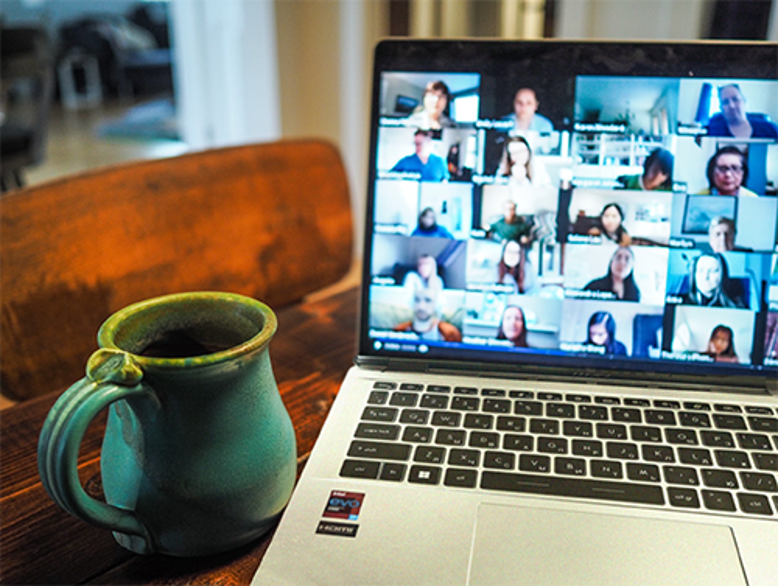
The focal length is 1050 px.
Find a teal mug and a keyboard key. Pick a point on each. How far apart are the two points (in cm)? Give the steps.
Teal mug: pixel (178, 426), depth ≈ 45.4 cm
Keyboard key: pixel (571, 487), depth ≈ 50.6 cm
Offset across the image ≈ 18.3 cm
Depth offset = 50.6 - 45.4 = 5.2 cm
Total distance = √(offset across the image² + depth offset²) = √(18.3² + 5.2²) = 19.0 cm
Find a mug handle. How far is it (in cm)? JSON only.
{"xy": [70, 434], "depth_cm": 42.1}
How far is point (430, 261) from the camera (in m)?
0.61
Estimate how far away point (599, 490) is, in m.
0.50
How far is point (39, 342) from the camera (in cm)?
74.5
